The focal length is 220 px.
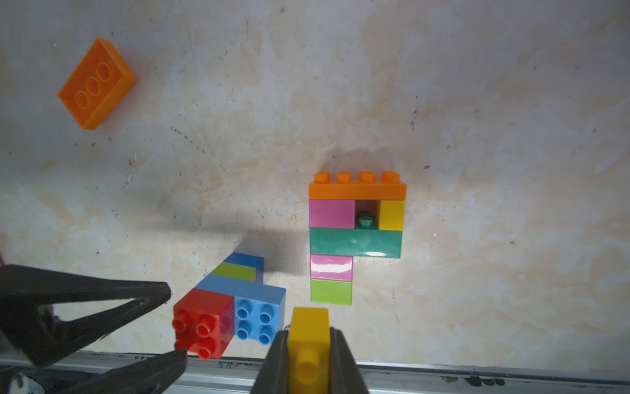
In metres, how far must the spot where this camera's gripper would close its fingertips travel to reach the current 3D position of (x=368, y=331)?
0.132

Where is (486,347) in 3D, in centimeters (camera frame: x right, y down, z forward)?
(15.1, 11.1, 18.9)

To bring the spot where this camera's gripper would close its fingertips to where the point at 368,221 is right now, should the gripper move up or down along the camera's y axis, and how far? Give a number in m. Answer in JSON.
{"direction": "up", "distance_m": 0.042}

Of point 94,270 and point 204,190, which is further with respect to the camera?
point 94,270

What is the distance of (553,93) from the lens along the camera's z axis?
139 millimetres

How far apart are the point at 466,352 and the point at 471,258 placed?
3.33 inches

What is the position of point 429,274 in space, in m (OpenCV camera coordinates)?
(0.097, 0.050, 0.181)

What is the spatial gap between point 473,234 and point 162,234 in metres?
0.271

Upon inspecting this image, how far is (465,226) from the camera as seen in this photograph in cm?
16.7

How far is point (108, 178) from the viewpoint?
0.688 feet

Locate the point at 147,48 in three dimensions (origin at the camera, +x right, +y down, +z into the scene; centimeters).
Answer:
(-12.9, -11.8, 17.3)

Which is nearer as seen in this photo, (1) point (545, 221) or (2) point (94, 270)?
(1) point (545, 221)

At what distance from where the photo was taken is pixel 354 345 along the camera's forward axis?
0.688ft

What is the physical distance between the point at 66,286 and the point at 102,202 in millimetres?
131

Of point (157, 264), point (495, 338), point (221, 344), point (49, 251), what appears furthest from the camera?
point (49, 251)

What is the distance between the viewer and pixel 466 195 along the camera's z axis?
161 mm

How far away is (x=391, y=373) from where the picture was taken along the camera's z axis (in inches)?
8.61

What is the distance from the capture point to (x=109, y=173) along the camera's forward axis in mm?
208

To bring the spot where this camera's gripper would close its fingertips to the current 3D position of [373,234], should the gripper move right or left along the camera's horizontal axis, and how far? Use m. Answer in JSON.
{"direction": "right", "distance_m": 0.041}

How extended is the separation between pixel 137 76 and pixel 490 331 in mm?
351

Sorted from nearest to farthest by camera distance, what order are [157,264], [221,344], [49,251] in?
1. [221,344]
2. [157,264]
3. [49,251]

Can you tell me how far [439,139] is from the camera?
0.155 m

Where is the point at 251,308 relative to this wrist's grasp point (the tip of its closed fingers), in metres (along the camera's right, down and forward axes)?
(-0.041, 0.012, 0.054)

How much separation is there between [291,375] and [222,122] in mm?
169

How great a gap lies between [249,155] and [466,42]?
165 millimetres

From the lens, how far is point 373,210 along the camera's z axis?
152 mm

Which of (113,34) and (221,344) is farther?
(113,34)
